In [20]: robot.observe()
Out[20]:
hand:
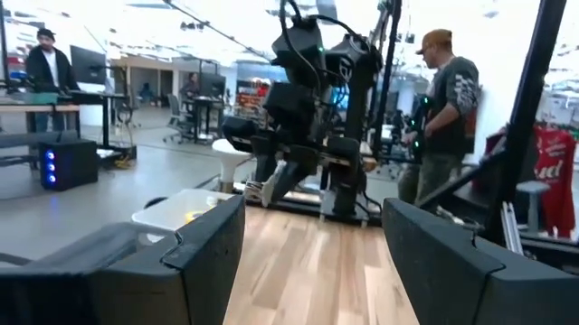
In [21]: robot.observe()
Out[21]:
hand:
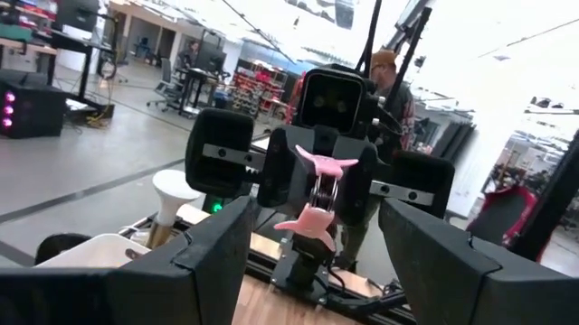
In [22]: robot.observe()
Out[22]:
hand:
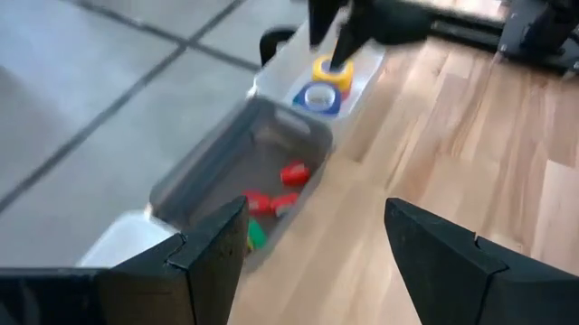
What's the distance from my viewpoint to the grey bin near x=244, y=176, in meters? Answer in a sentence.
Relative to the camera, the grey bin near x=244, y=176 sits at a depth of 0.43 m.

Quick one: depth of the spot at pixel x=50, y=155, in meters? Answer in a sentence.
The spot at pixel x=50, y=155 lies at roughly 1.63 m from the camera.

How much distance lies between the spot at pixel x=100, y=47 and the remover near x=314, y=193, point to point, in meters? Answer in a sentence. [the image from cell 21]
The real-world distance between the spot at pixel x=100, y=47 and the remover near x=314, y=193 is approximately 4.49 m.

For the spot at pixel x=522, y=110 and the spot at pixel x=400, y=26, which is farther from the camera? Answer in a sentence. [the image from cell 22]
Comparing the spot at pixel x=400, y=26 and the spot at pixel x=522, y=110, the more distant object is the spot at pixel x=522, y=110.

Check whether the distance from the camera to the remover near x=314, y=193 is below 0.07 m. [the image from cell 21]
no

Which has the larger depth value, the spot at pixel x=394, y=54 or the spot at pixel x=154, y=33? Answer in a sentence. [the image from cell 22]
Of the spot at pixel x=394, y=54 and the spot at pixel x=154, y=33, the one sitting further away is the spot at pixel x=154, y=33.

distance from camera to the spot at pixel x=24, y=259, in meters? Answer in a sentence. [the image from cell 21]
From where the picture was taken, the spot at pixel x=24, y=259 is about 1.53 m away.

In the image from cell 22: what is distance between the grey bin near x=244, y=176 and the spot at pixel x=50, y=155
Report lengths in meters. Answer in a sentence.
In the real scene, the grey bin near x=244, y=176 and the spot at pixel x=50, y=155 are separated by 1.76 m, point to point.

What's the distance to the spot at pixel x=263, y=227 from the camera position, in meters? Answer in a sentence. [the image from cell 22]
Looking through the camera, the spot at pixel x=263, y=227 is about 0.38 m away.

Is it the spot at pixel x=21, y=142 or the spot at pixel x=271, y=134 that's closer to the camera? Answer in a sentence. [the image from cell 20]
In the depth comparison of the spot at pixel x=21, y=142 and the spot at pixel x=271, y=134, the closer one is the spot at pixel x=271, y=134.

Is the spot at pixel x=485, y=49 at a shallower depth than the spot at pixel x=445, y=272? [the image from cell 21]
no

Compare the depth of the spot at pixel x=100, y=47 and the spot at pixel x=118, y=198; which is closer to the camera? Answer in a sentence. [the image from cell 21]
Looking at the spot at pixel x=100, y=47 and the spot at pixel x=118, y=198, the camera sits closer to the spot at pixel x=118, y=198.

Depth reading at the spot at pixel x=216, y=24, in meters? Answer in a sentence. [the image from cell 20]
The estimated depth of the spot at pixel x=216, y=24 from the camera is 4.67 m.

